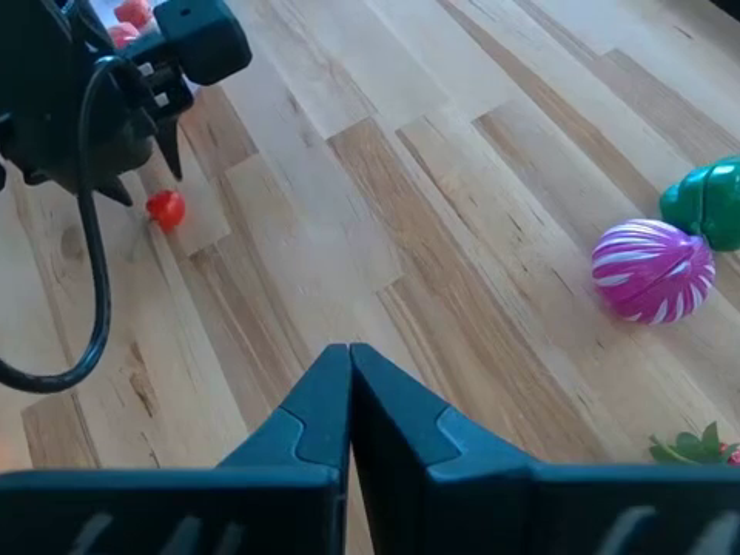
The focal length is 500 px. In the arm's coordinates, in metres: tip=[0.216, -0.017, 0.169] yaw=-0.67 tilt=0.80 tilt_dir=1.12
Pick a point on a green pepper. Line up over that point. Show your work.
Green pepper: at (719, 205)
Going straight down, the gripper lands at: (391, 446)
Gap right in the image ~ 0.174 m
Gap up in the image ~ 0.110 m
Image right, in the arm's axes = (cos(yaw), sin(yaw)) = (cos(-0.67), sin(-0.67)) = (0.784, -0.621)
Image up, in the arm's axes = (-sin(yaw), cos(yaw)) = (0.621, 0.784)
Move = gap right * image right + gap up * image up = 0.174 * (0.784, -0.621) + 0.110 * (0.621, 0.784) = (0.205, -0.022) m
Target = tip + move = (0.216, -0.017) + (0.205, -0.022) = (0.421, -0.039) m
Length of the move = sqrt(0.205**2 + (-0.022)**2) = 0.206 m
Lined up before moving (within 0.02 m)? 0.206 >= 0.02, so no
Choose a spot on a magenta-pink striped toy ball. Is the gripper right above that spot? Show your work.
Magenta-pink striped toy ball: at (651, 261)
Going straight down, the gripper lands at: (391, 446)
Gap right in the image ~ 0.135 m
Gap up in the image ~ 0.081 m
Image right, in the arm's axes = (cos(yaw), sin(yaw)) = (cos(-0.67), sin(-0.67)) = (0.784, -0.621)
Image up, in the arm's axes = (-sin(yaw), cos(yaw)) = (0.621, 0.784)
Move = gap right * image right + gap up * image up = 0.135 * (0.784, -0.621) + 0.081 * (0.621, 0.784) = (0.156, -0.020) m
Target = tip + move = (0.216, -0.017) + (0.156, -0.020) = (0.372, -0.037) m
Length of the move = sqrt(0.156**2 + (-0.020)**2) = 0.157 m
Lined up (within 0.02 m)? 0.157 >= 0.02, so no
